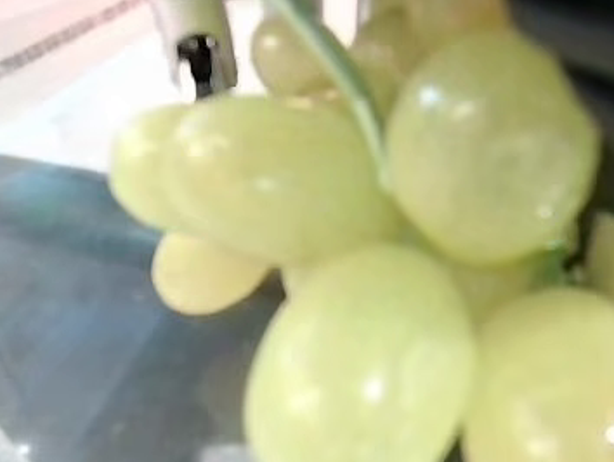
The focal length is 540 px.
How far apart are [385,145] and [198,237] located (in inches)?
1.59

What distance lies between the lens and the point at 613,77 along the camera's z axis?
58 millimetres

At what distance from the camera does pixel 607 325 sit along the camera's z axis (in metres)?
0.079

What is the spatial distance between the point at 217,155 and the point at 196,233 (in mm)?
22

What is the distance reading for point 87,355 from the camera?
150 millimetres

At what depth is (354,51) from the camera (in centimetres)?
10.6

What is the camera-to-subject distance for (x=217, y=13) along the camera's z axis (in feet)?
0.424

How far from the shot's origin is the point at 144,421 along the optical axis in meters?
0.130

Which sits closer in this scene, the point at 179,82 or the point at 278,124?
the point at 278,124

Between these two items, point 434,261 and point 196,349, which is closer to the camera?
point 434,261

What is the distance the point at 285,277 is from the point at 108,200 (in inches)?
5.20

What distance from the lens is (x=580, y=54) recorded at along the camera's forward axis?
0.059m

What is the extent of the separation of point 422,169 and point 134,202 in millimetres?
60

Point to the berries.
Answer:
(373,343)

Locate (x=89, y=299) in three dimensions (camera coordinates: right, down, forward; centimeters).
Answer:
(-6.7, 2.1, 16.9)

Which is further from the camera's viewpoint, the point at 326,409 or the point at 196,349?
the point at 196,349

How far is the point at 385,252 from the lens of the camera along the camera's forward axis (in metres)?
0.088

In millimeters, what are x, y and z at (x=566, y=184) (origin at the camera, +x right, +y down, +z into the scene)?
(36, -6, 73)
